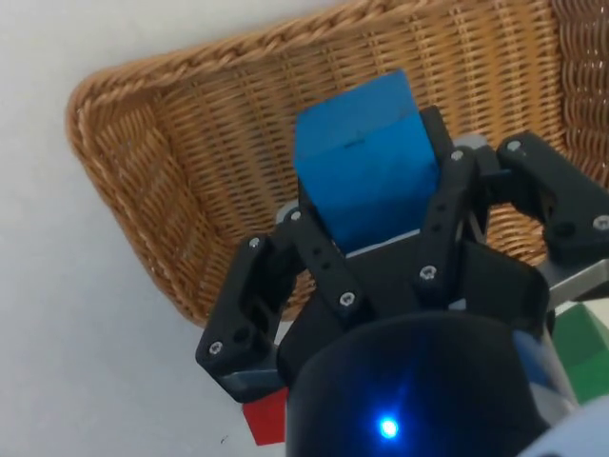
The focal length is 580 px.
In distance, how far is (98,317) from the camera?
1.535 ft

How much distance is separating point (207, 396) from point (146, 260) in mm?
215

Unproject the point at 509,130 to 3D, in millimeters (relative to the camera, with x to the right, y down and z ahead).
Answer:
(127, -67, 363)

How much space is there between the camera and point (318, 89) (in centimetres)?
34.4

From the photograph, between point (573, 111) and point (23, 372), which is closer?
point (573, 111)

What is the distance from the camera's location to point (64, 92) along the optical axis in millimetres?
358

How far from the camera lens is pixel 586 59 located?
321 mm

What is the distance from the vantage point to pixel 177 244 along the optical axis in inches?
14.56

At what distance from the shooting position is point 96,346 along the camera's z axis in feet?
1.60

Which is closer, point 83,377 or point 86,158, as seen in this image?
point 86,158

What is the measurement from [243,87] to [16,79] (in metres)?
0.14

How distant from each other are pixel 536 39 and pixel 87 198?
0.30 metres

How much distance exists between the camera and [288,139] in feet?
1.18

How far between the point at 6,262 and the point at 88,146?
7.18 inches

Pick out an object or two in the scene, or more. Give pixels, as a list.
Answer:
- cube [366,167]

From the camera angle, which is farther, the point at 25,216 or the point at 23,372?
the point at 23,372

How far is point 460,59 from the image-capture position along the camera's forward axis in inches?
13.23

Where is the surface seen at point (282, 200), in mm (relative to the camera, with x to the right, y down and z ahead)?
(-16, -25, 385)
